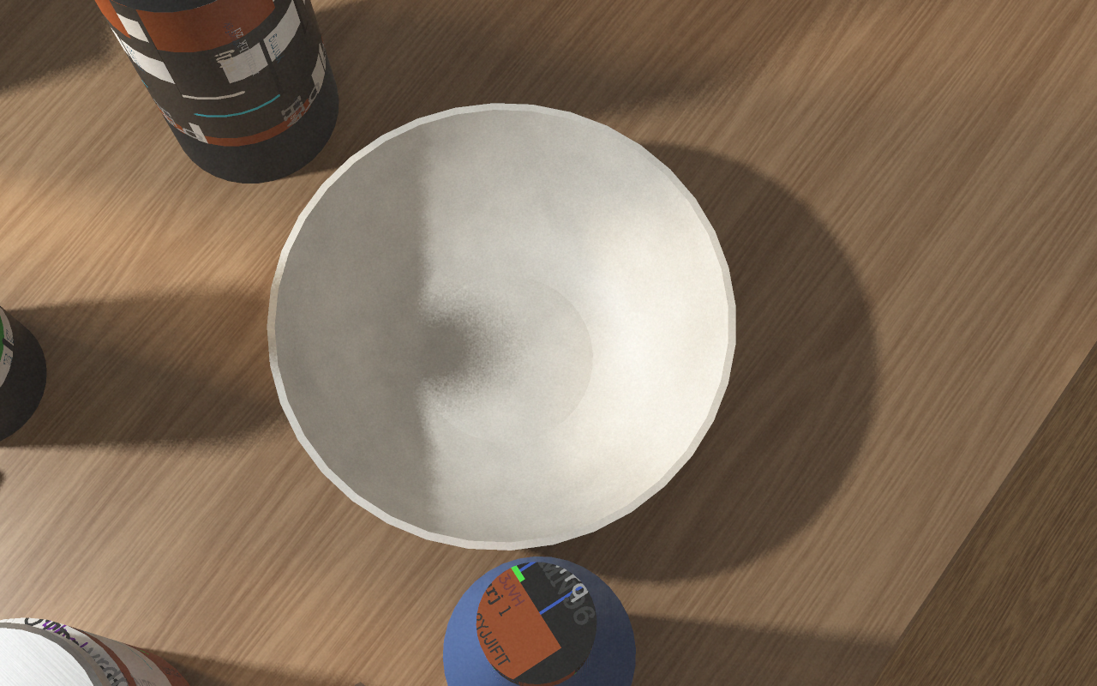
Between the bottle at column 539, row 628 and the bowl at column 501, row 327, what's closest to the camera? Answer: The bottle
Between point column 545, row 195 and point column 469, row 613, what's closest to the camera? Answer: Point column 469, row 613
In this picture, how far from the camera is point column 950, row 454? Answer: 60 cm
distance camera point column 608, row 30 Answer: 66 cm
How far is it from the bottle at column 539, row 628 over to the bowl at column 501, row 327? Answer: 27 cm
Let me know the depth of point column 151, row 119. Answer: 65 cm
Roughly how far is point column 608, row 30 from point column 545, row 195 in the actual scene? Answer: 10 cm
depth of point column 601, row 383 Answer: 61 cm
